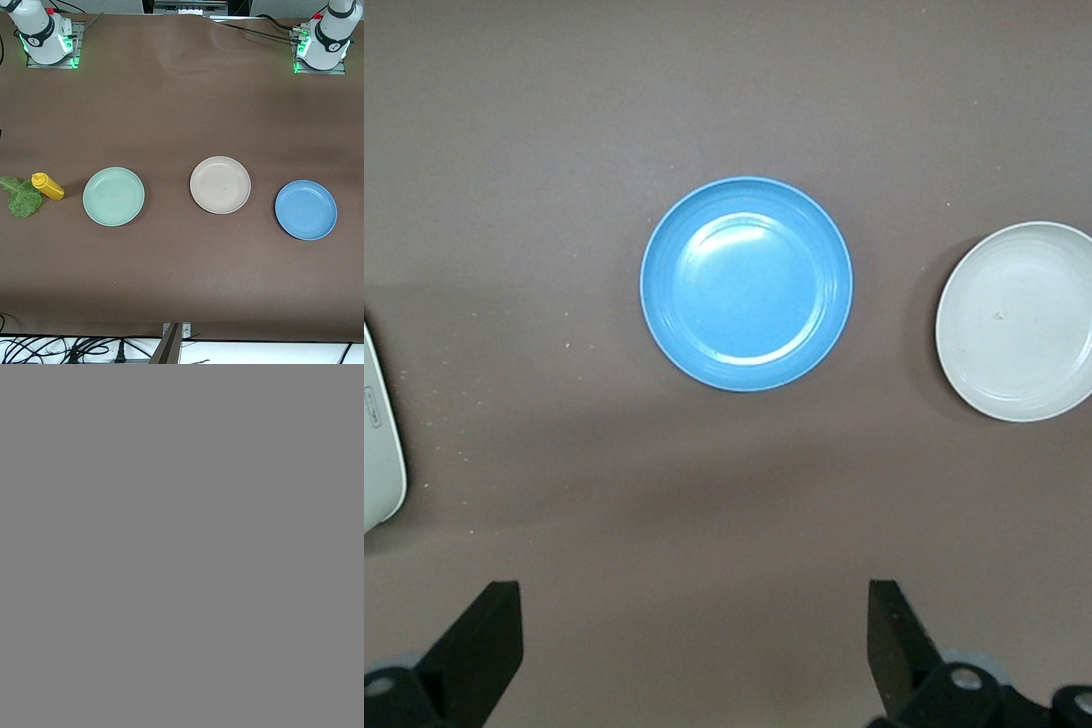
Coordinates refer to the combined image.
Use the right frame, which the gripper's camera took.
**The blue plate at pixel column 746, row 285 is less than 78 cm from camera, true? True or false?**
True.

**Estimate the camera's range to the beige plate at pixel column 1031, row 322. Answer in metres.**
Roughly 0.589 m.

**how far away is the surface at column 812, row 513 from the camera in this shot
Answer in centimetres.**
Roughly 61.0 cm.

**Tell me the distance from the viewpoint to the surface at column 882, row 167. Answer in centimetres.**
Roughly 56.3 cm.

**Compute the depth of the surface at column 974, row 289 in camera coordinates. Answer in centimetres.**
Roughly 58.0 cm.

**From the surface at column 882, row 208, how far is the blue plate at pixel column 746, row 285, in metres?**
Roughly 0.152 m.

